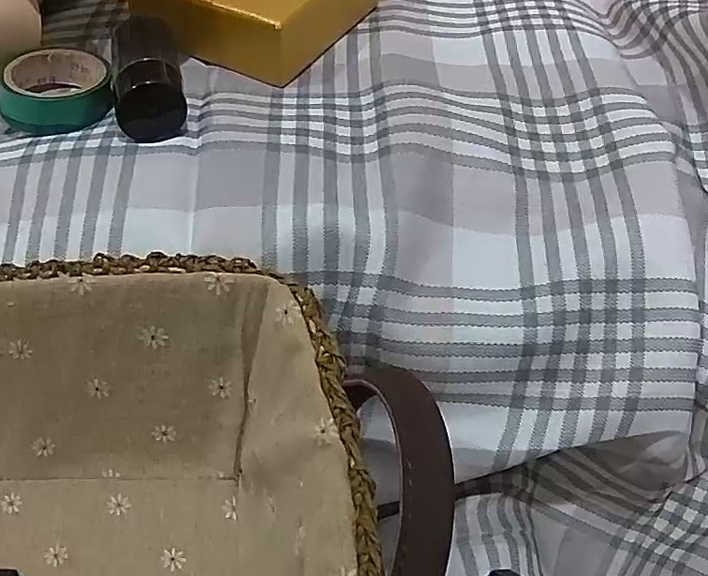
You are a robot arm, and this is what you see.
Question: Could you estimate how far the plaid cloth seen at <569, 183> is from the camera in inches?
Answer: 10.5

Question: How long would a straight line from the point at <518, 224> to the point at <317, 492> be in inches?
Answer: 5.0

Question: In this picture, how far from the camera is the point at <358, 93> in inches?
Answer: 11.3

